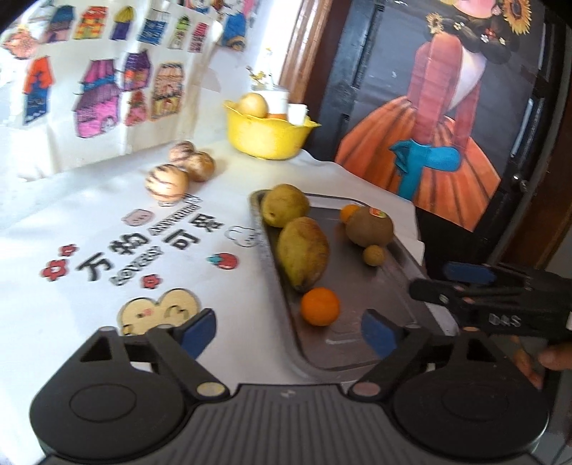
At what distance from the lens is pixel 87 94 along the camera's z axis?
22.4cm

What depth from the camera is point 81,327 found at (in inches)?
5.91

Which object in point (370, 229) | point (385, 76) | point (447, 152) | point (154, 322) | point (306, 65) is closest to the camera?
point (154, 322)

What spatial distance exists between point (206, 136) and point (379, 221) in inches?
16.75

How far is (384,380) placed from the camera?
61 mm

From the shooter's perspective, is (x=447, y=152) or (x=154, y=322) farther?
(x=447, y=152)

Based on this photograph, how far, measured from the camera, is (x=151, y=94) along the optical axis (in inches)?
12.86

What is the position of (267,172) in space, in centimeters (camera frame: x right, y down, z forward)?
(-3.9, -14.2, 48.6)

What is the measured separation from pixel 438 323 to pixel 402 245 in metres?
0.128

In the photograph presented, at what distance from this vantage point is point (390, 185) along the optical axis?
84.8 centimetres

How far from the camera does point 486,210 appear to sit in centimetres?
77.6

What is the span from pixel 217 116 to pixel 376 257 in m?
0.468

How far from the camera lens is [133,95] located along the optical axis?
0.964ft

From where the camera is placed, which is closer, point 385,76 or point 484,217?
point 385,76

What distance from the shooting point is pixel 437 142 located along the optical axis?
72.3cm

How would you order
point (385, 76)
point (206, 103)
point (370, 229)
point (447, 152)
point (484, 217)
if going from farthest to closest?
point (484, 217) > point (447, 152) > point (385, 76) > point (206, 103) > point (370, 229)

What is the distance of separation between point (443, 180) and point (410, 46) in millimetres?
468

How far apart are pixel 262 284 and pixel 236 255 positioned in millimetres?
47

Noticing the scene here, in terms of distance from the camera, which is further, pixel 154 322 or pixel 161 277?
pixel 161 277

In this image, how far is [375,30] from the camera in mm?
585

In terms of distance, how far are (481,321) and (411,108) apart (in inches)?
31.20

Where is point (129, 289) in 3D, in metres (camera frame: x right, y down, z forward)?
(-0.135, 0.036, 0.196)

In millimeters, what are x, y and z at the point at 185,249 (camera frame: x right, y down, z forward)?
(-106, 2, 258)
